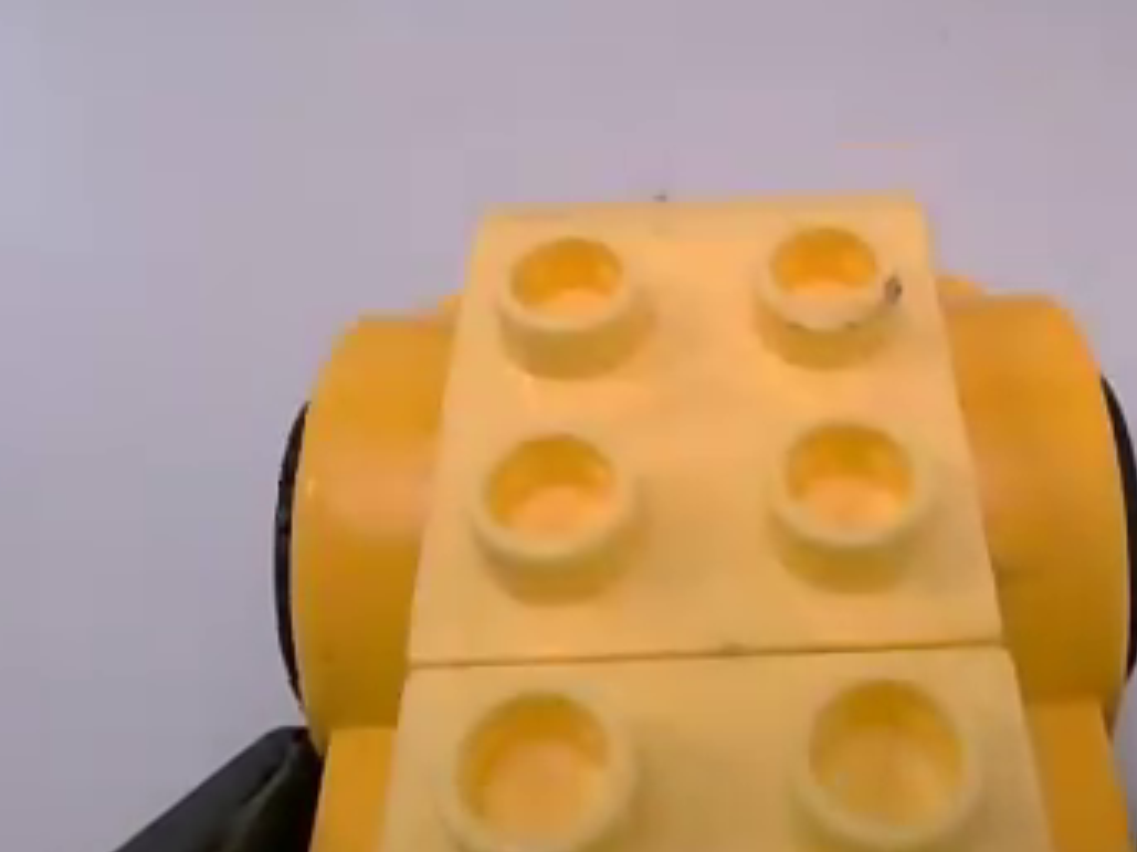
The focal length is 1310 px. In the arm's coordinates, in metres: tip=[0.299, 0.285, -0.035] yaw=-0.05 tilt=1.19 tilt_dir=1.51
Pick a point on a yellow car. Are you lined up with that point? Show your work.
Yellow car: pixel (714, 588)
Going straight down, the gripper lands at: (742, 800)
Gap right in the image ≈ -0.003 m
Gap up in the image ≈ -0.001 m
Image right, in the arm's axes = (cos(yaw), sin(yaw)) = (cos(-0.05), sin(-0.05)) = (0.999, -0.050)
Image up, in the arm's axes = (-sin(yaw), cos(yaw)) = (0.050, 0.999)
Move = gap right × image right + gap up × image up = -0.003 × (0.999, -0.050) + (-0.001) × (0.050, 0.999) = (-0.003, -0.001) m
Target = tip + move = (0.299, 0.285) + (-0.003, -0.001) = (0.296, 0.284) m
Distance to move = √((-0.003)² + (-0.001)²) = 0.003 m
Lined up (within 0.02 m)? 0.003 < 0.02, so yes
